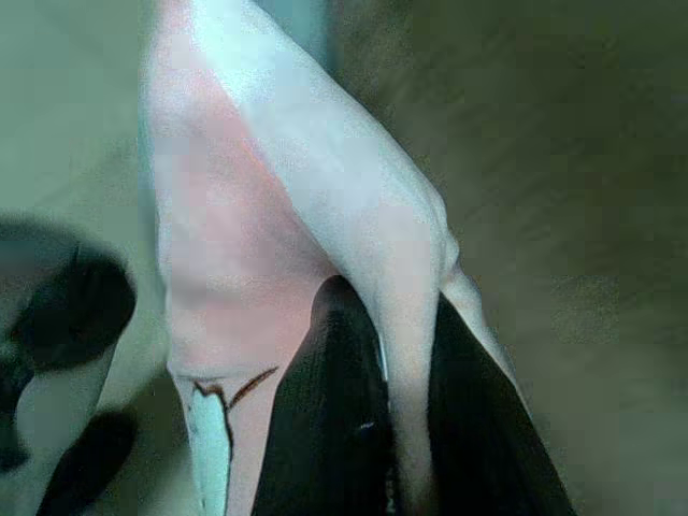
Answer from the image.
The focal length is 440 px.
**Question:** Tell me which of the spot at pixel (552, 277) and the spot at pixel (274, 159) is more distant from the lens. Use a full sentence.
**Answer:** Of the spot at pixel (552, 277) and the spot at pixel (274, 159), the more remote from the camera is the spot at pixel (552, 277).

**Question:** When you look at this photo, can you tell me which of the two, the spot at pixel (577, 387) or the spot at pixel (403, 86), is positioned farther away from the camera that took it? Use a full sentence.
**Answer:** Ranking the spot at pixel (577, 387) and the spot at pixel (403, 86) by depth, the farther comes out as the spot at pixel (403, 86).

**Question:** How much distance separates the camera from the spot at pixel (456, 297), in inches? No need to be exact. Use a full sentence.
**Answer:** The depth of the spot at pixel (456, 297) is 3 in.

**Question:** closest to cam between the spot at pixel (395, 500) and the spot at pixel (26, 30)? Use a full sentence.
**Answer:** Comparing the spot at pixel (395, 500) and the spot at pixel (26, 30), the smaller distance from the camera belongs to the spot at pixel (395, 500).

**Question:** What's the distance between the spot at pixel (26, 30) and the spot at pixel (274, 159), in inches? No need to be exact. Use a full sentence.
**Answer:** The direct distance between the spot at pixel (26, 30) and the spot at pixel (274, 159) works out to 44 in.

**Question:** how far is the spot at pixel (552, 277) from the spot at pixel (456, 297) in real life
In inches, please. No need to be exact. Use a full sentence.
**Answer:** A string stretched from the spot at pixel (456, 297) to the spot at pixel (552, 277) would measure 4 in.

